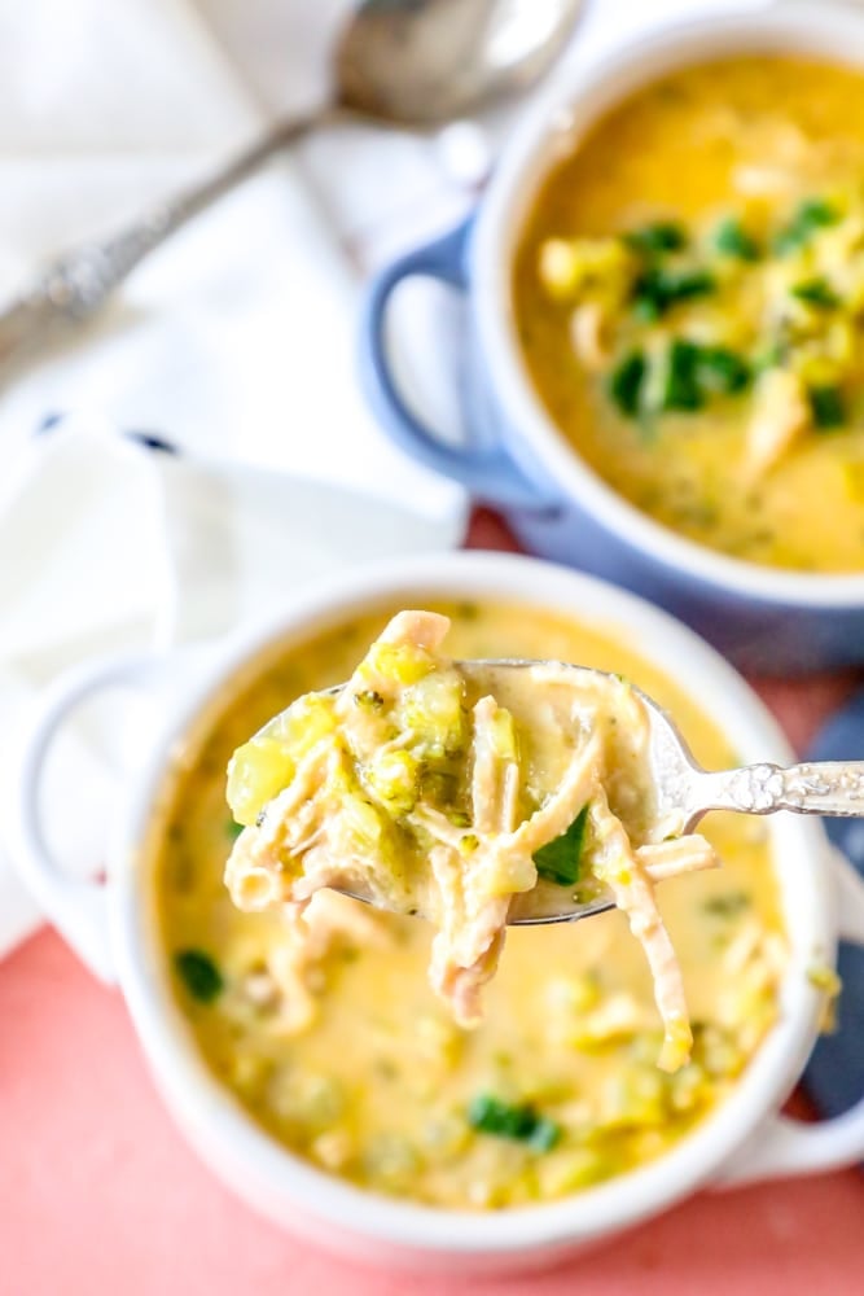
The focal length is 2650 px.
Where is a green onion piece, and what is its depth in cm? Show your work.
Position in the image: (513, 1122)
Endpoints: (468, 1107), (558, 1138)
Apparent size = sqrt((558 - 468)^2 + (1138 - 1107)^2) = 95 px
True size: about 1.5 cm
Distance = focal length * true size / apparent size = 2650 * 1.5 / 95 = 41.8 cm
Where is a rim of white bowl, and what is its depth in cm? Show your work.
Position in the image: (422, 1221)
Endpoints: (283, 1221), (671, 620)
Apparent size = sqrt((671 - 283)^2 + (1221 - 620)^2) = 715 px
True size: about 11.3 cm
Distance = focal length * true size / apparent size = 2650 * 11.3 / 715 = 41.9 cm
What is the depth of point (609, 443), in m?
0.471
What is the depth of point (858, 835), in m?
0.475
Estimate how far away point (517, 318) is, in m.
0.476
